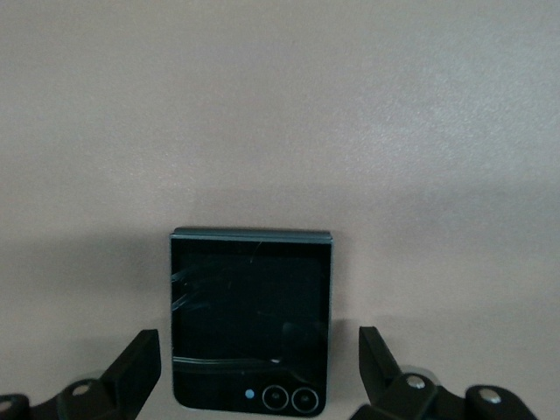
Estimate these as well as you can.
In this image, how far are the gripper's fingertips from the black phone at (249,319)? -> 0.021m
